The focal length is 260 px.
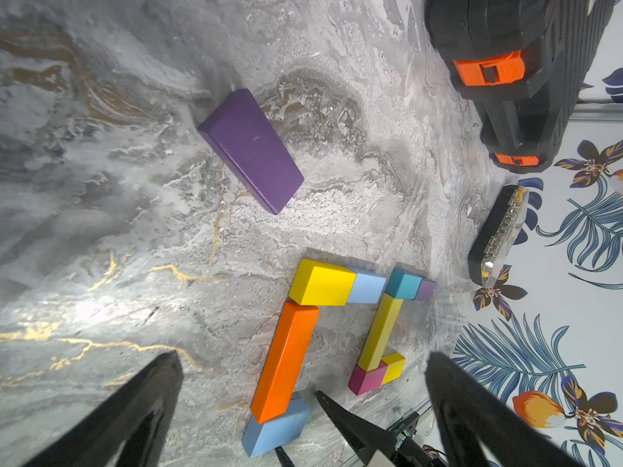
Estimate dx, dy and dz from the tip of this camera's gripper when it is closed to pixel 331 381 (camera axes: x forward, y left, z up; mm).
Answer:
(199, -24, -106)

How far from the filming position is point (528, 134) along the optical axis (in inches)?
13.57

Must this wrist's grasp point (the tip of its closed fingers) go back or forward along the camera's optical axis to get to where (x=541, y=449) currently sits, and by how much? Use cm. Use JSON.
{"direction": "back", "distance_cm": 3.7}

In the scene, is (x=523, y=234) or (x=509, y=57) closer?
(x=509, y=57)

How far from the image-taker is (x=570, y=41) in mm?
267

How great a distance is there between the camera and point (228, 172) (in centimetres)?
14.2

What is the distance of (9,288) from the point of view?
0.317ft

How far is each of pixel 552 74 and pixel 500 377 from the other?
677mm

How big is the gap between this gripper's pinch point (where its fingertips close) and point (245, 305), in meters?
0.09

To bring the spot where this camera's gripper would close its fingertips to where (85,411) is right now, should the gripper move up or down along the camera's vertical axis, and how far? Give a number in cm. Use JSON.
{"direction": "down", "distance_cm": 3.7}

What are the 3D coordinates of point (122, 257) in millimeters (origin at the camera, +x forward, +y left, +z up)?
(120, 88, -10)

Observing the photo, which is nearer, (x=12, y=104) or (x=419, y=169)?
(x=12, y=104)

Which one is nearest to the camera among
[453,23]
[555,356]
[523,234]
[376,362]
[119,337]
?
[119,337]

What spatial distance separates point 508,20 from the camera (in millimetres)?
181

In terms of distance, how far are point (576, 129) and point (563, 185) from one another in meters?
0.14

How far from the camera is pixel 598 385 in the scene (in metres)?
0.58

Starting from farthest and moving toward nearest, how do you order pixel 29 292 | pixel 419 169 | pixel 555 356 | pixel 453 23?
pixel 555 356
pixel 419 169
pixel 453 23
pixel 29 292

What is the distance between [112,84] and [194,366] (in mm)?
150

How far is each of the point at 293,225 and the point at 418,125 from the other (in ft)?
0.57

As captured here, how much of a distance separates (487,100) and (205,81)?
0.946 feet

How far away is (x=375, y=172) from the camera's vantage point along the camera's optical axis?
0.24 metres

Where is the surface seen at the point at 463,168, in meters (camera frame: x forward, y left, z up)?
(0.383, -0.219, 0.089)

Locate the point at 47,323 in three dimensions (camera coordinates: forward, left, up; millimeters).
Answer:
(108, 111, -35)

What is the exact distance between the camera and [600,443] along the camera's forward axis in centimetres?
57.0

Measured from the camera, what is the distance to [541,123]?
33.5 cm

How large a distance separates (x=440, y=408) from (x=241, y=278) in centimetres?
12.1

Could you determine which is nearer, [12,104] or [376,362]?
[12,104]
